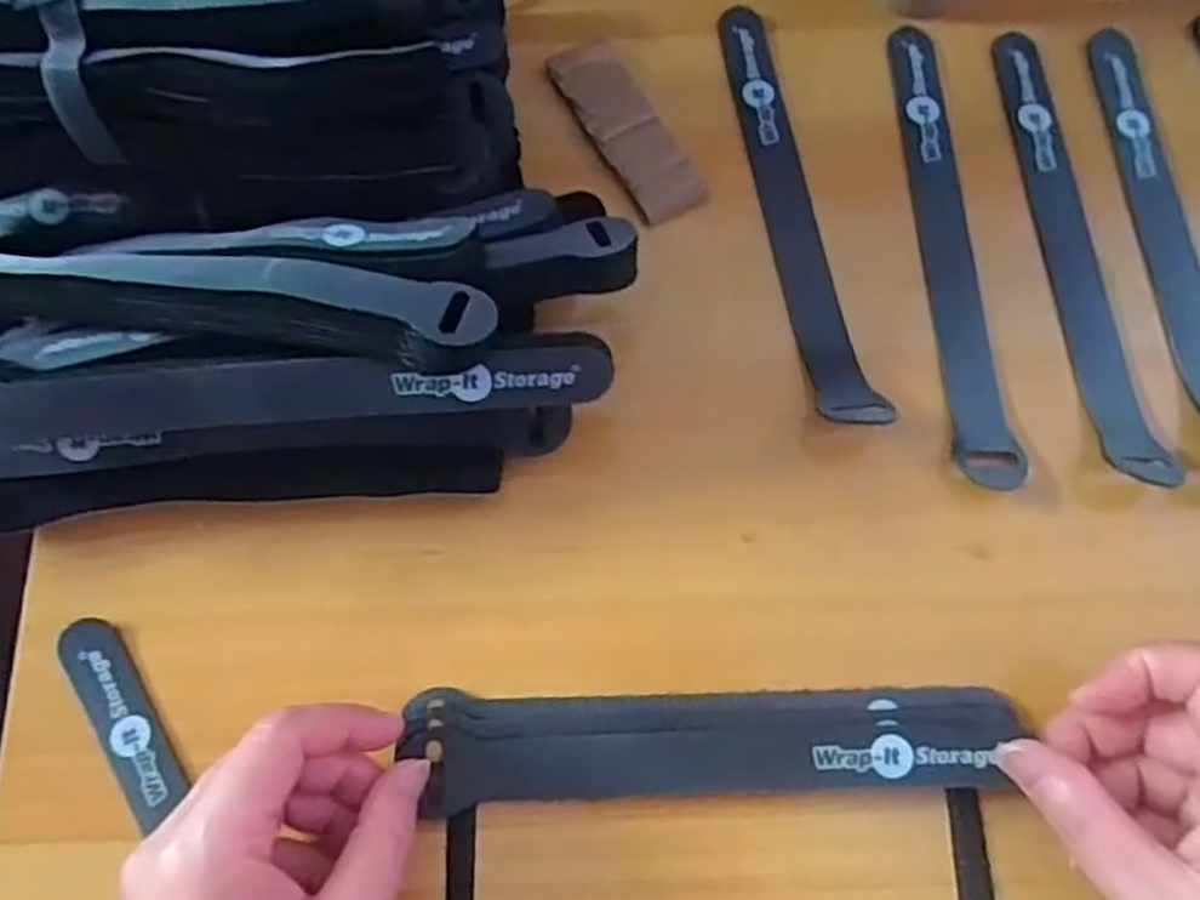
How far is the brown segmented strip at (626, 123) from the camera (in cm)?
35.8
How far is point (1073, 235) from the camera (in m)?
0.323
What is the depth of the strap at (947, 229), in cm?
33.7
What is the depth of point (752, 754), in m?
0.269
